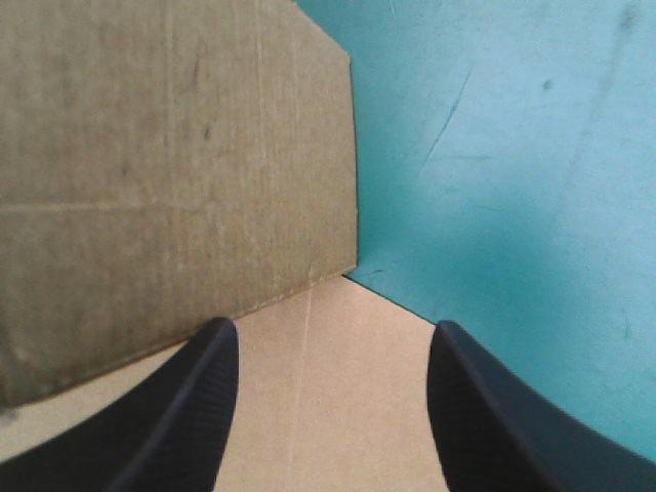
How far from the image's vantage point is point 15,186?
0.259 ft

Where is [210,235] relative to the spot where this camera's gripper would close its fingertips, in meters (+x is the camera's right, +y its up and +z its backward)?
(-0.029, 0.029, 0.000)

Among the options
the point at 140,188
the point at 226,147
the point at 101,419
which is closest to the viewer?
the point at 101,419

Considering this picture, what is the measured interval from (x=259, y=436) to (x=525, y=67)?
8.41 inches

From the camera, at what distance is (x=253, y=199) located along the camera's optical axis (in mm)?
142

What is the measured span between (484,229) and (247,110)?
0.409ft

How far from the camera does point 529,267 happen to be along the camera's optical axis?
8.40 inches

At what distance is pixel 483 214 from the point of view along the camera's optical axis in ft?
0.718

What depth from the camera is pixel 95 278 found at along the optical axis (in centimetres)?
9.1

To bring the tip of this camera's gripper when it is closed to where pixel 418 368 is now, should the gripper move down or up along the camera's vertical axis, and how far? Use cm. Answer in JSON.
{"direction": "down", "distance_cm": 3.4}

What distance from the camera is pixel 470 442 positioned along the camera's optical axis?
9.1 centimetres

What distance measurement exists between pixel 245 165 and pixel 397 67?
0.119m

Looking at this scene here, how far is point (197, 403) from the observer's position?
9.0 cm

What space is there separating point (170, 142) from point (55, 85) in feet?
0.090

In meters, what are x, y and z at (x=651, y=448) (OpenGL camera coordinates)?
(0.128, -0.089, -0.200)

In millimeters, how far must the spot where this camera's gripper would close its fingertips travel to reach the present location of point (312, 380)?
134

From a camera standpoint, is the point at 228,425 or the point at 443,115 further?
the point at 443,115

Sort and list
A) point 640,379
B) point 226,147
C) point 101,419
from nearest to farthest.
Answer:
point 101,419 < point 226,147 < point 640,379

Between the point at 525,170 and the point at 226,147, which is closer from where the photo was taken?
the point at 226,147

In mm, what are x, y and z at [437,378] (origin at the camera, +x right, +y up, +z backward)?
(24, -34, -112)

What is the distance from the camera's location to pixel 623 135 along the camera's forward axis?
20.0cm

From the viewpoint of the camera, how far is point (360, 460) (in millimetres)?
241

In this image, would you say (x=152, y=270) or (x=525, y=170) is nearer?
(x=152, y=270)

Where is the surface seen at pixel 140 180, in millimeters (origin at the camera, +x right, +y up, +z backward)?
(-37, 8, -101)

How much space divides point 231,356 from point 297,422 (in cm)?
15.5

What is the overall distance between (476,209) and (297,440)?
0.465 feet

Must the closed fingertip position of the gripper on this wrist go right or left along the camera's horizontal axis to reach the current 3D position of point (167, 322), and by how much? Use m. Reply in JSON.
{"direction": "left", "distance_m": 0.035}
